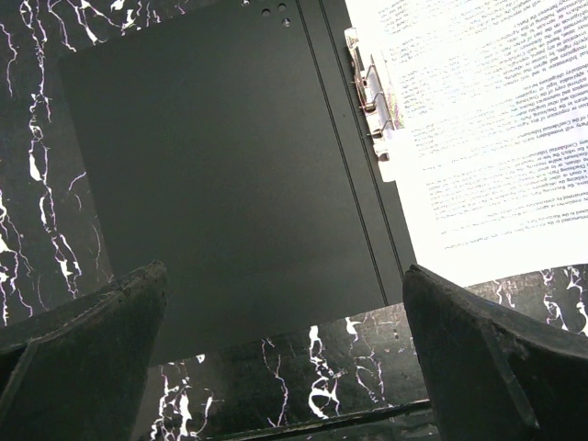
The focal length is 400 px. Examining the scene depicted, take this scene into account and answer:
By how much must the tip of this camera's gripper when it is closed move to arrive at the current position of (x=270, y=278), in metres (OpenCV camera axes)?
(-0.017, 0.033, 0.204)

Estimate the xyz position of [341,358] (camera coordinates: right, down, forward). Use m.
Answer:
(0.042, 0.122, 0.348)

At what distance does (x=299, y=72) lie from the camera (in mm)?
353

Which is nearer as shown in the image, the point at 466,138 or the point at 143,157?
the point at 466,138

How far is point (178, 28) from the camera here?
36.5cm

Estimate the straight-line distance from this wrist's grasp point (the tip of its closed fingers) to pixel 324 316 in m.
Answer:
0.212

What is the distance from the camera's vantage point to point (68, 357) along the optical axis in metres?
0.083

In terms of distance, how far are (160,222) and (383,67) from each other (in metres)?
0.242

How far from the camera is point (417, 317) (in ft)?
0.441

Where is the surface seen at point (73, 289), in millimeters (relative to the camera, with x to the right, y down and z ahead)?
(-210, 66, 372)

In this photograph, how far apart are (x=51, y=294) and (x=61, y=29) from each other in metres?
0.254

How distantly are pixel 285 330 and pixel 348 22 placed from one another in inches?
10.92

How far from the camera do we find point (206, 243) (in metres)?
0.360

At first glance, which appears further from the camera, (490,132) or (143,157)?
(143,157)

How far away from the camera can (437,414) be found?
11.7cm

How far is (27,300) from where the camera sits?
1.237ft

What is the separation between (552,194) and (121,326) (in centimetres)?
34.9

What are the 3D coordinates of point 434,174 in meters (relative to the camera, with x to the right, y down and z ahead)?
(0.120, -0.040, 0.340)

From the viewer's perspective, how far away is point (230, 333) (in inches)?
14.05

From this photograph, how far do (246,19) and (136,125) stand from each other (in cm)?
14.0

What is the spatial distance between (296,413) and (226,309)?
11.2 centimetres

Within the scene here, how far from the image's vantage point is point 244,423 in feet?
1.167

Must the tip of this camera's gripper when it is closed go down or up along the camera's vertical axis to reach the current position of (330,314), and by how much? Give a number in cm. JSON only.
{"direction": "down", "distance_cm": 6.3}

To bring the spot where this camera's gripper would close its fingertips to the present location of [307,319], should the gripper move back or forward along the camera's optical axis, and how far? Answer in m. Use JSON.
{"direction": "forward", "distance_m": 0.201}
